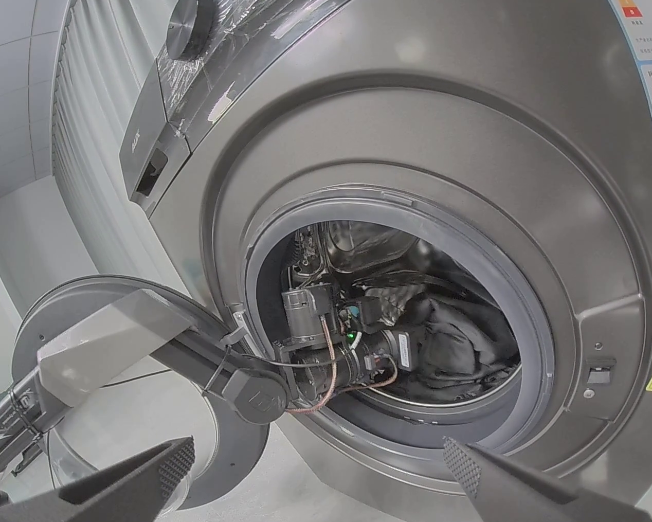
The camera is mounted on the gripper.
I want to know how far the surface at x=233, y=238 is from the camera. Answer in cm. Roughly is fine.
29 cm
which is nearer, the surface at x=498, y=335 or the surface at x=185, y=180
the surface at x=185, y=180
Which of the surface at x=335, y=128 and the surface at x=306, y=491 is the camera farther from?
the surface at x=306, y=491
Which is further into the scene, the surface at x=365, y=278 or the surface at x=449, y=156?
the surface at x=365, y=278
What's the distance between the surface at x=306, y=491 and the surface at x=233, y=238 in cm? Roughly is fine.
67 cm
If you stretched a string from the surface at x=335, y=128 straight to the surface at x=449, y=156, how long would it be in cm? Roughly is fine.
7 cm
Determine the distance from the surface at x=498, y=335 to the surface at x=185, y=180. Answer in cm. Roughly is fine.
47 cm
